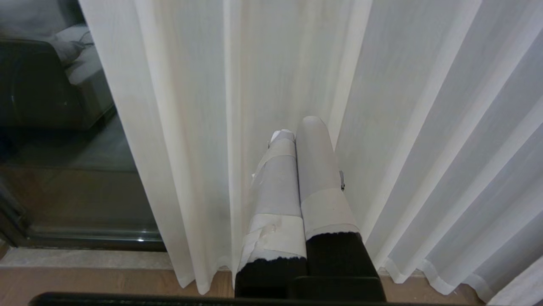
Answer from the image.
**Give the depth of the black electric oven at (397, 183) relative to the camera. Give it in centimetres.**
This image doesn't seem to have a black electric oven in it.

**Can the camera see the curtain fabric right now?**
Yes

